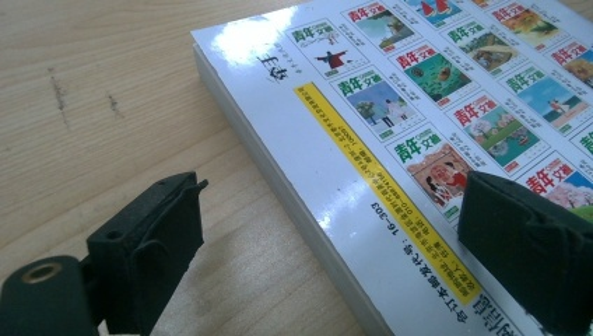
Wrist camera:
### Is pixel (249, 178) farther from the camera than the yellow strip near (378, 189)? Return a boolean.
True

### If I'm looking through this camera, how far away is pixel (453, 312)? Answer in inches.
3.4 in.

### Distance of pixel (2, 123) from the lens? Answer in inches.
5.3 in.

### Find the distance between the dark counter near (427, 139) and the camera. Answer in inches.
I can't spot any dark counter.

